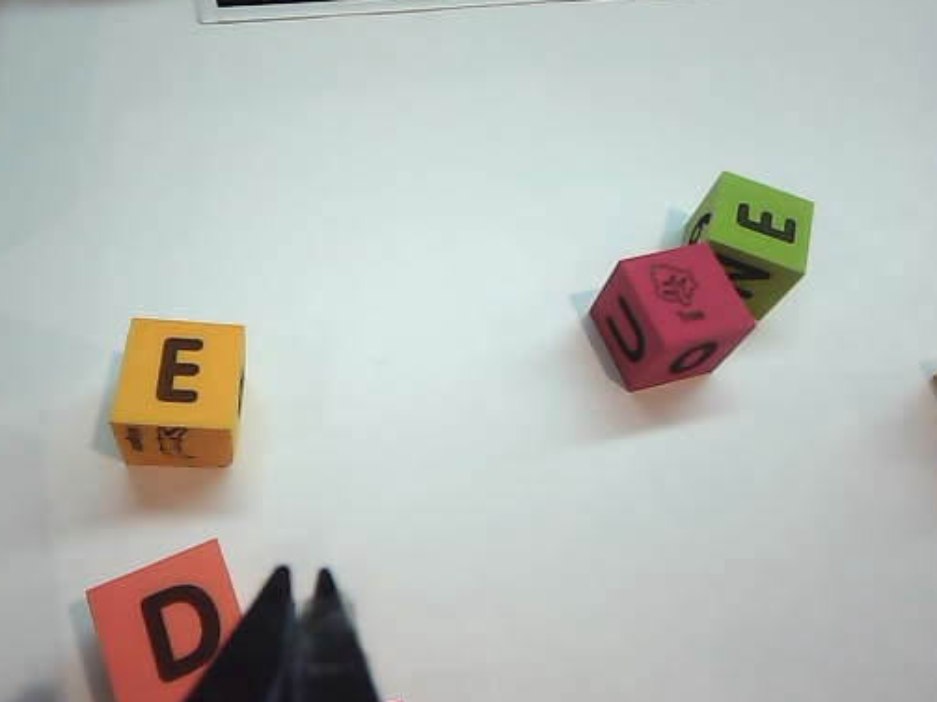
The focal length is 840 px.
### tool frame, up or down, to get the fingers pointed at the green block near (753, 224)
down

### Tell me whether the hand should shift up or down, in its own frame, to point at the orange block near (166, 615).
down

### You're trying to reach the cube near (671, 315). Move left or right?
right

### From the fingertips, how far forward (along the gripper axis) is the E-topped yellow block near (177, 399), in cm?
22.0 cm

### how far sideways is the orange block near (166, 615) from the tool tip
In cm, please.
left: 7.1 cm

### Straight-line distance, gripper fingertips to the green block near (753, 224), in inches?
16.2 in

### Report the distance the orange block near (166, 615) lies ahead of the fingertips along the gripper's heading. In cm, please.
14.4 cm

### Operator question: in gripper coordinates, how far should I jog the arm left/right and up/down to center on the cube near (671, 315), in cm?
right: 14.5 cm, down: 14.0 cm

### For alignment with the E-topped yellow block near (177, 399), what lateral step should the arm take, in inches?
left: 3.1 in

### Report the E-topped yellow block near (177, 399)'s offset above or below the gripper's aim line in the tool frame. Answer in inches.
down: 5.7 in

